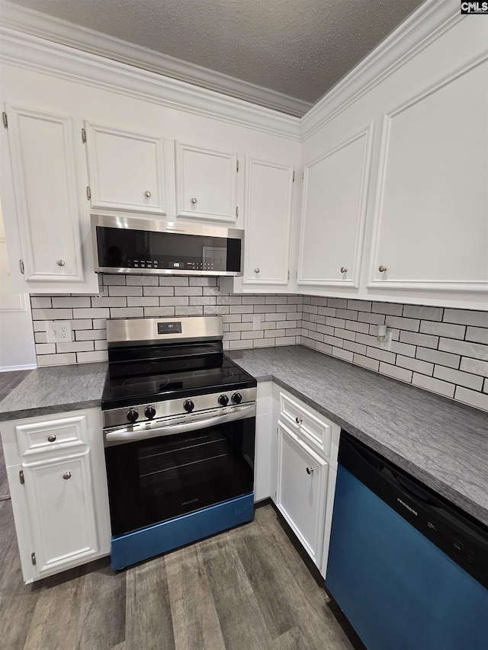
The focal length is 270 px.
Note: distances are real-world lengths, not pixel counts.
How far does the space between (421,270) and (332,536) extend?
3.96ft

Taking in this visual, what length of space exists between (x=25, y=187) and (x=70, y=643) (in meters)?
2.01

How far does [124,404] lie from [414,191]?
1.54 meters

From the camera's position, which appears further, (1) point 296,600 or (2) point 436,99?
(1) point 296,600

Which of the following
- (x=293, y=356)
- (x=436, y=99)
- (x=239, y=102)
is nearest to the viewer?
(x=436, y=99)

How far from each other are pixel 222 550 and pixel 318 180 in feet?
7.37

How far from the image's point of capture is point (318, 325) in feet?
7.00

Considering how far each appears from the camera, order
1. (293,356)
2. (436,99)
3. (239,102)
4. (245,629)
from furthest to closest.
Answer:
(293,356), (239,102), (245,629), (436,99)

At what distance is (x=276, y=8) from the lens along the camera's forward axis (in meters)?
1.19

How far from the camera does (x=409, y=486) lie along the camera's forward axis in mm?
844

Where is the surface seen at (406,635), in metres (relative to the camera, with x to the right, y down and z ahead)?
(0.53, 1.01, 0.88)

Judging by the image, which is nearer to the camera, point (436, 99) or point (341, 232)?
point (436, 99)

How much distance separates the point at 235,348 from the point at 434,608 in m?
1.60

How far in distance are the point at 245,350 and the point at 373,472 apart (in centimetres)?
127

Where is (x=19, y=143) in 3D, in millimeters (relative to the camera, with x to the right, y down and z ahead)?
(-1035, -837, 1239)

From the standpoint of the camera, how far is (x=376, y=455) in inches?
38.4

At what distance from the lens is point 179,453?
139cm

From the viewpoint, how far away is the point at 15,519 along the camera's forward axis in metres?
1.19

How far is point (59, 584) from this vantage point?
4.41 ft

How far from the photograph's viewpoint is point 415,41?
103 cm

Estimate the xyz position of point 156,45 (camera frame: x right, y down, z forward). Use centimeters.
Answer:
(-46, -148, 142)

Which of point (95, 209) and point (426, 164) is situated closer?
point (426, 164)

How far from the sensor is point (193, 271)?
1.48m
